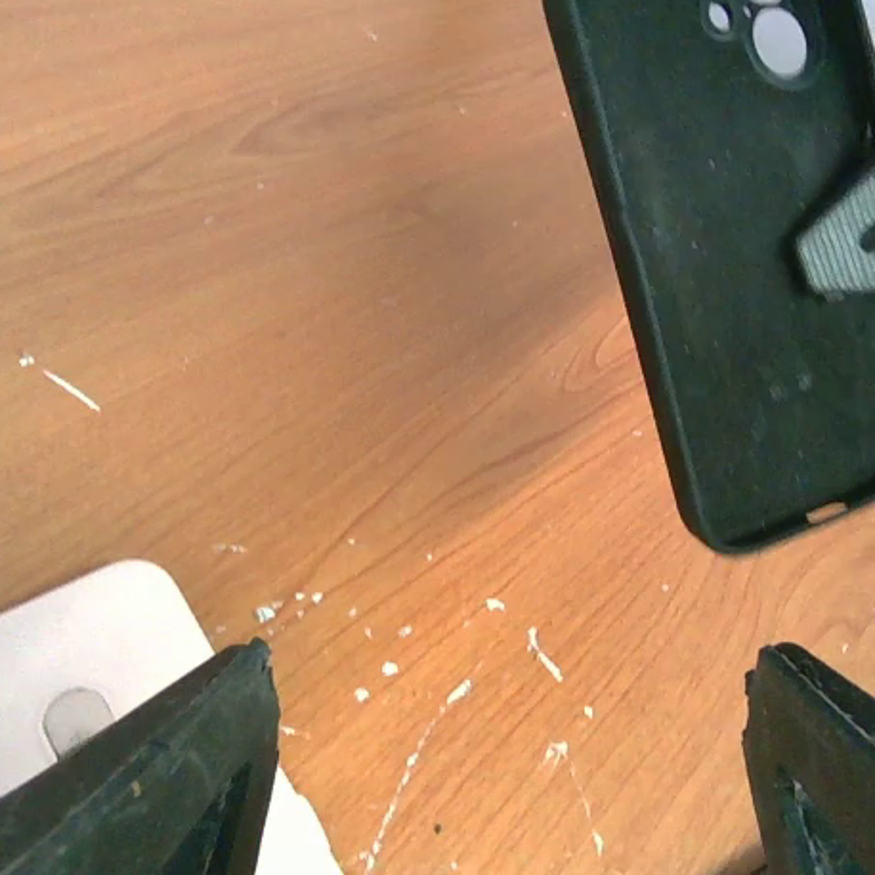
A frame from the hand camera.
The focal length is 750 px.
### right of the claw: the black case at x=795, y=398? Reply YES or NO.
YES

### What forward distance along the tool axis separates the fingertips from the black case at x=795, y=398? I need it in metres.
0.098

